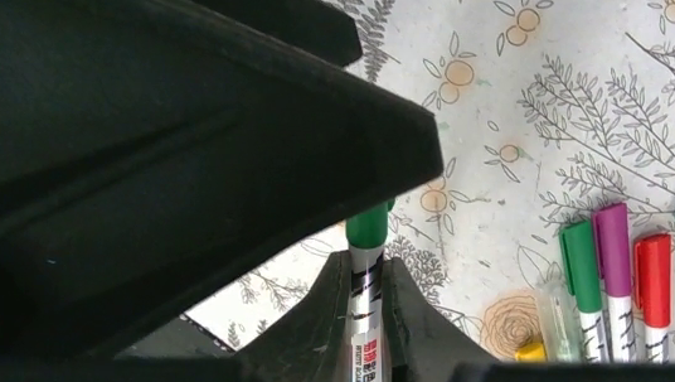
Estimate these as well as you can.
<question>Checking: how far is the surface at (455, 349) from my camera right now in cm?</question>
<answer>8.1 cm</answer>
<question>distance from camera to the surface at (310, 114) in cm?</question>
<answer>8.1 cm</answer>
<question>Estimate depth: the surface at (278, 174). (in cm)</question>
<answer>8.4 cm</answer>
<question>For this image, determine the depth of the surface at (134, 193). (in cm)</question>
<answer>8.0 cm</answer>
